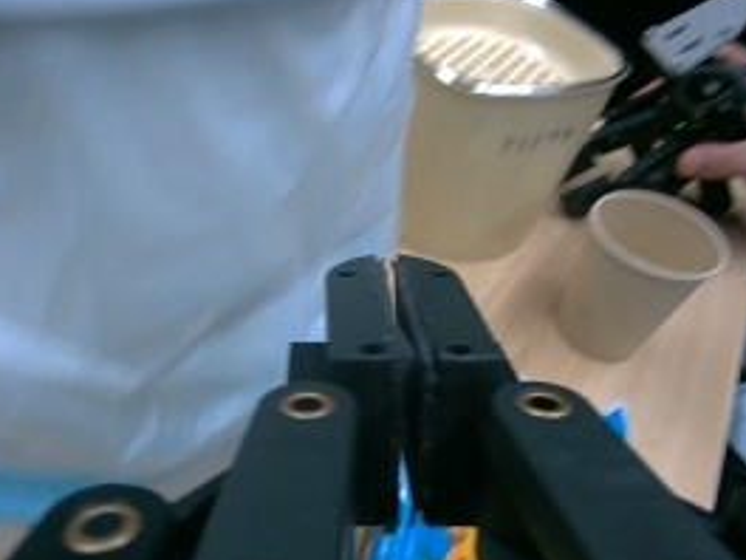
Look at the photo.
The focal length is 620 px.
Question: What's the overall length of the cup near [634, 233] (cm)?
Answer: Maybe 10.1 cm.

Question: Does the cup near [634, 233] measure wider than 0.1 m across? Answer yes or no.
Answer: No.

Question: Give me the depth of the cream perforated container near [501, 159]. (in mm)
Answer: I'd say 362 mm.

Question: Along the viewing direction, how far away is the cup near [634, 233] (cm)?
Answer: I'd say 37.7 cm.

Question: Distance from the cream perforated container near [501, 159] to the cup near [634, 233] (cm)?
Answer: Looks like 9.7 cm.

